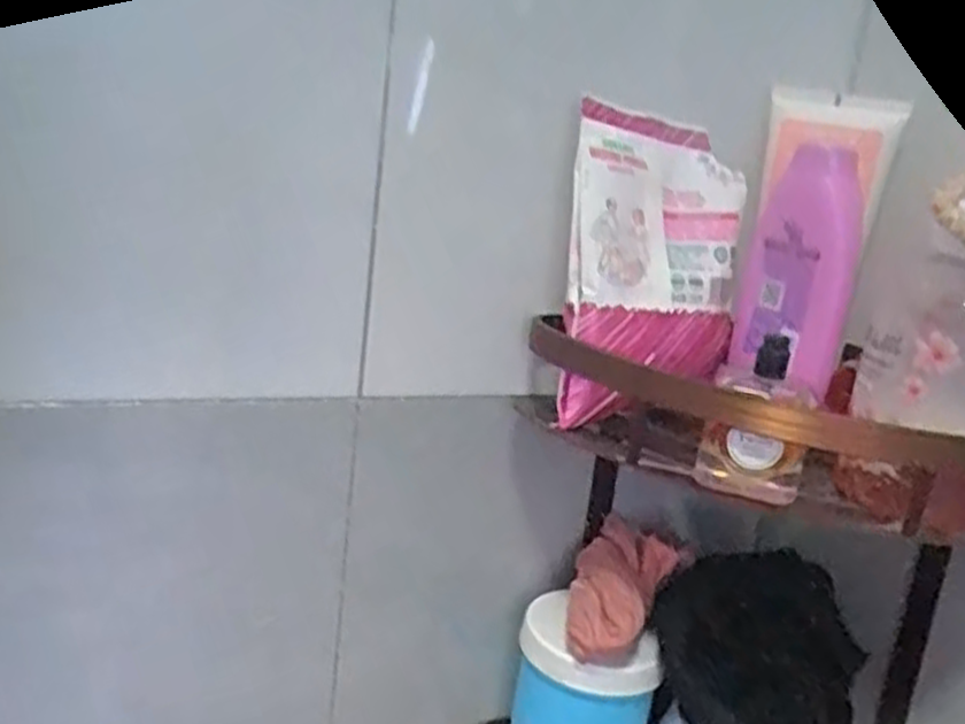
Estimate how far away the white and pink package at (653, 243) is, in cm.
50.9
